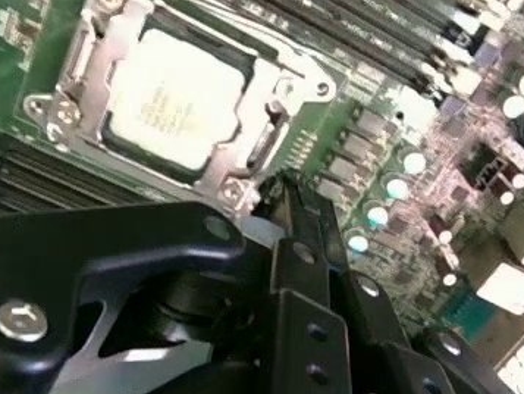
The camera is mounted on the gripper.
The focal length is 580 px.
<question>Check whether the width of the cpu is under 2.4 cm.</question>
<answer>No</answer>
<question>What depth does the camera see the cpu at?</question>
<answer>21.3 cm from the camera.</answer>
